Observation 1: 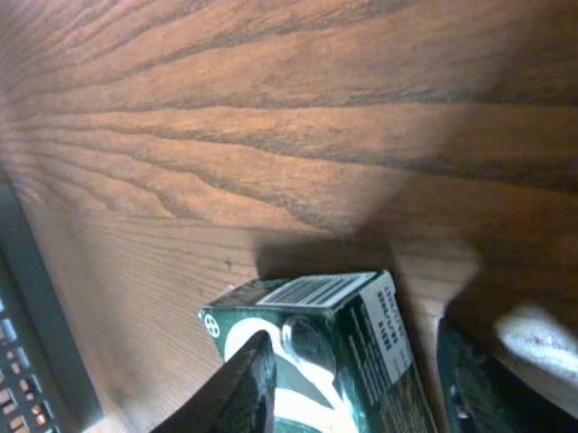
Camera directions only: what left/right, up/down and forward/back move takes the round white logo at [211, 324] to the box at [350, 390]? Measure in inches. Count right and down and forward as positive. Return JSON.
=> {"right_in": 1.7, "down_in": 0.3, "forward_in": -1.2}
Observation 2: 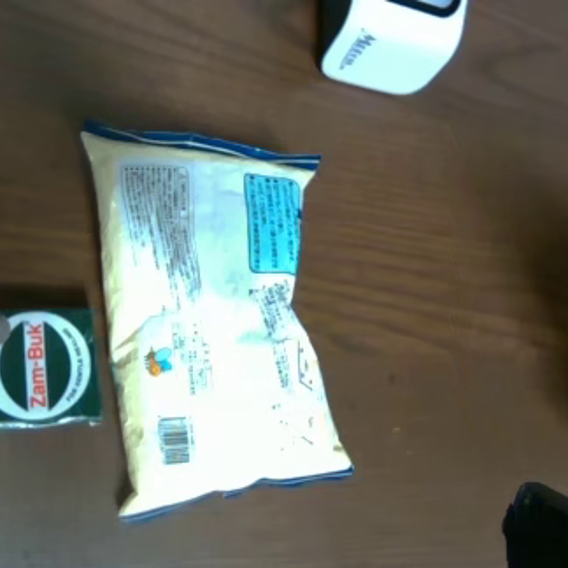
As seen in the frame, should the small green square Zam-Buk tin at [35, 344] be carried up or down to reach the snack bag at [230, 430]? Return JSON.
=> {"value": "down"}
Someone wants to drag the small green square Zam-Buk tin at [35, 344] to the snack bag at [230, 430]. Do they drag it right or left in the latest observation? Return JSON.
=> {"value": "right"}
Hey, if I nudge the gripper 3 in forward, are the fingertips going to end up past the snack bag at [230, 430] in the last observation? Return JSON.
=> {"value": false}
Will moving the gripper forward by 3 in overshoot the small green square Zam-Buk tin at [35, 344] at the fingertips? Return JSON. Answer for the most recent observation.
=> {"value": false}
